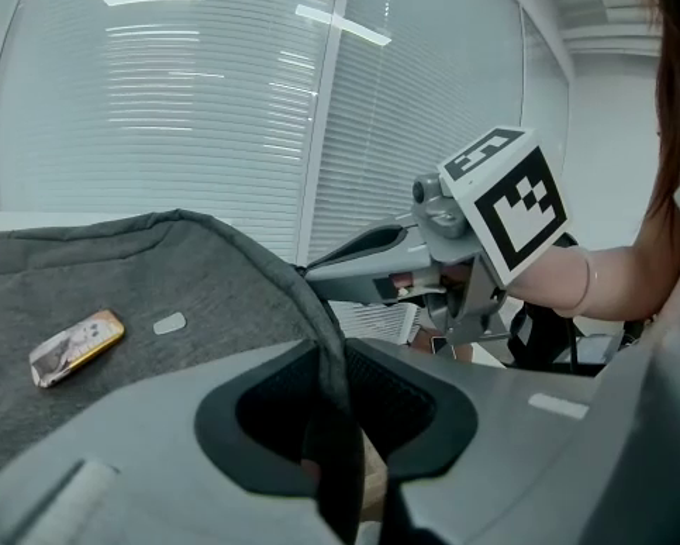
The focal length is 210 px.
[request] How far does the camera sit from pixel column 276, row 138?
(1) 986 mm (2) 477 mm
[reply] (2) 477 mm
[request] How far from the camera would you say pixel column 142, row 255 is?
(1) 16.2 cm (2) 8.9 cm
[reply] (1) 16.2 cm
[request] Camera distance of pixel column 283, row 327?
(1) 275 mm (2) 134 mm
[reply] (2) 134 mm
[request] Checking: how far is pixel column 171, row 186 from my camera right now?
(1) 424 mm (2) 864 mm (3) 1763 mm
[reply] (1) 424 mm
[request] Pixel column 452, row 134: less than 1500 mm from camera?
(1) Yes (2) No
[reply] (1) Yes
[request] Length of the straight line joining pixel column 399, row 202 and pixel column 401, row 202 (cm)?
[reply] 1.3 cm
